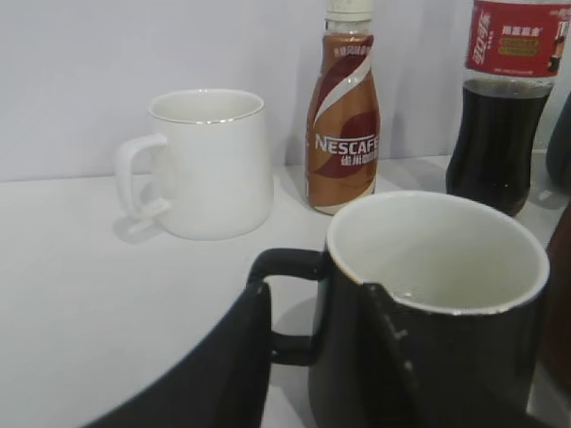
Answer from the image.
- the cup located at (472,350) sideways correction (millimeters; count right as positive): +49
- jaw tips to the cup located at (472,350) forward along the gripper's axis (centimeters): 1.4
